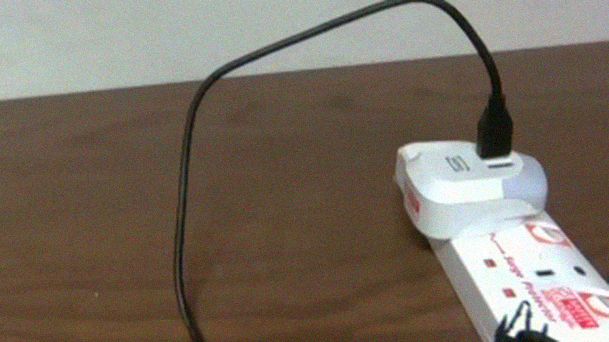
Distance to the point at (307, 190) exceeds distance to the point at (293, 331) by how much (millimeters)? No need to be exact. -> 113 mm
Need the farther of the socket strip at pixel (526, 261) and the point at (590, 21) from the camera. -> the point at (590, 21)
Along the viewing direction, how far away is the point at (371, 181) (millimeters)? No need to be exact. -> 451 mm
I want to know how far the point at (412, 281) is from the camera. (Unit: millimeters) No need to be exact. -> 364 mm
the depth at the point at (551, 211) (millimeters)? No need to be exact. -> 423 mm
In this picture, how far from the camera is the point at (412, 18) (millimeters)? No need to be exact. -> 622 mm
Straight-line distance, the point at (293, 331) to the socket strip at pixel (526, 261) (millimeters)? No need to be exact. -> 125 mm
